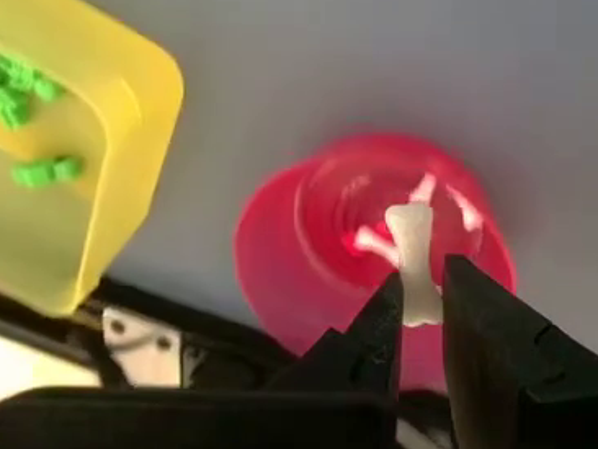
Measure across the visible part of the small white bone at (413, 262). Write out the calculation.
True size ≈ 2.4 cm
Endpoints: (407, 205), (420, 323)
Size in the image = √((420 − 407)² + (323 − 205)²) = 119 px
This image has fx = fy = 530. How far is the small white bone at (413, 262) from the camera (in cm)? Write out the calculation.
Depth = focal length × true size ÷ size in the image = 530 × 2.4 ÷ 119 = 10.7 cm
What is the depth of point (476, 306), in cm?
8.1
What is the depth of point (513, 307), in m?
0.08
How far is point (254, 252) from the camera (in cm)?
23.6
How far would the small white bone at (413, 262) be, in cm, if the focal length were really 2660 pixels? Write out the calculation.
Depth = focal length × true size ÷ size in the image = 2660 × 2.4 ÷ 119 = 53.6 cm
